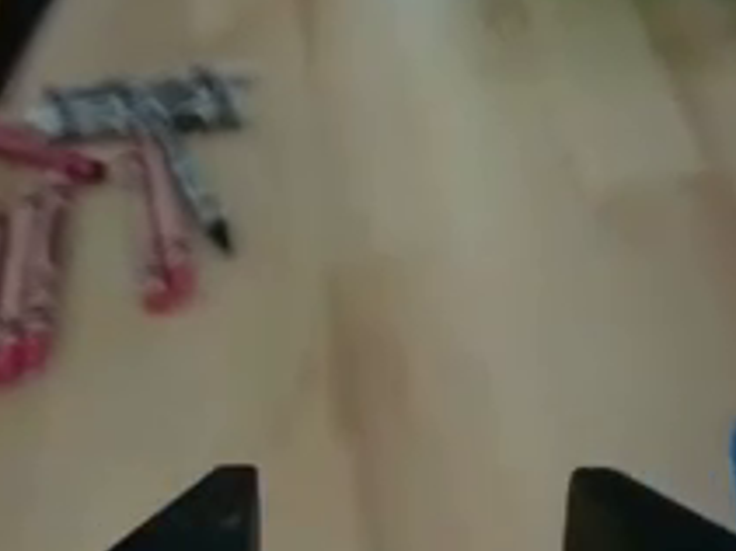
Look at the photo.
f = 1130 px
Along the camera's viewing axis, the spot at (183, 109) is 43.9 centimeters out.
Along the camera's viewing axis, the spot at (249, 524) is 9.4 centimeters out.
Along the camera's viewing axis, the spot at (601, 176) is 39.7 centimeters out.
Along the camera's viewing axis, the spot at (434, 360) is 34.7 centimeters out.
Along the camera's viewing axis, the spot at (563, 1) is 47.0 centimeters out.
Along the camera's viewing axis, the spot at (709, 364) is 33.6 centimeters out.
